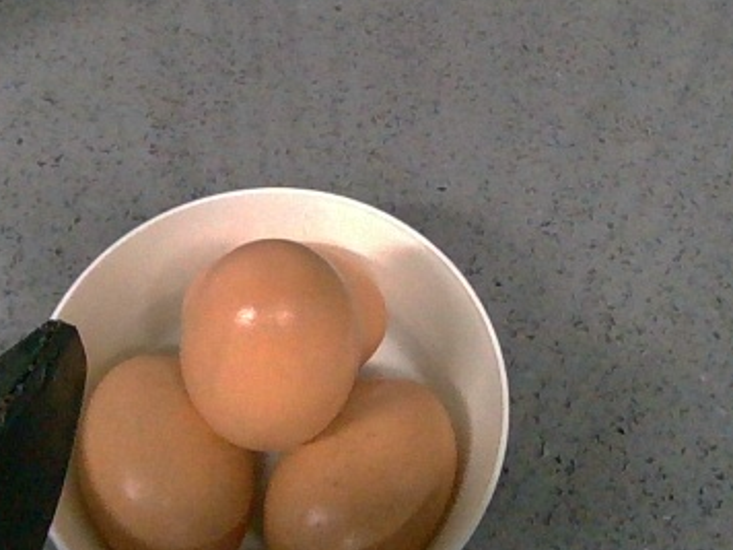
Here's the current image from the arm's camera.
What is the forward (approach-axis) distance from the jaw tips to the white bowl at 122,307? approx. 3.9 in
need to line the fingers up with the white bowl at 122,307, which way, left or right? left
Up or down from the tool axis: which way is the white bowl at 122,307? down
